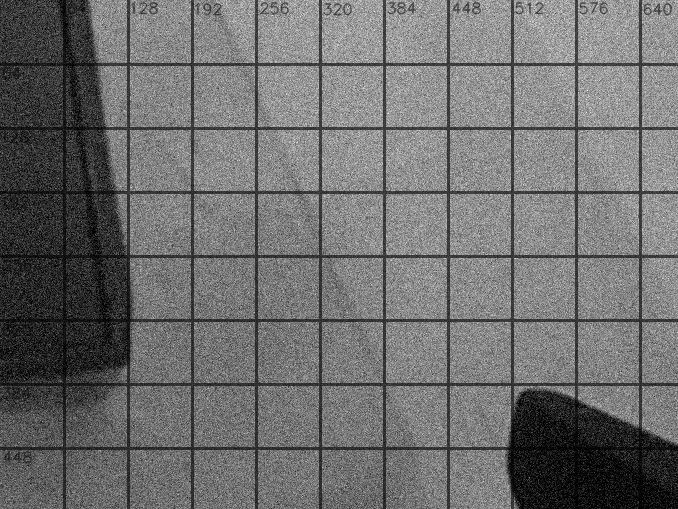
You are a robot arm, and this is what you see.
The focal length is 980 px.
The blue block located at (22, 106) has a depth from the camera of 10.0 cm.
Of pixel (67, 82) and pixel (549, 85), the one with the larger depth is pixel (549, 85).
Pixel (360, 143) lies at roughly 14.4 cm from the camera.
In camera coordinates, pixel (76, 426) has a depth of 12.3 cm.
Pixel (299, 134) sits 14.2 cm from the camera.
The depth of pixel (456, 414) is 13.8 cm.
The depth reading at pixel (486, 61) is 15.3 cm.
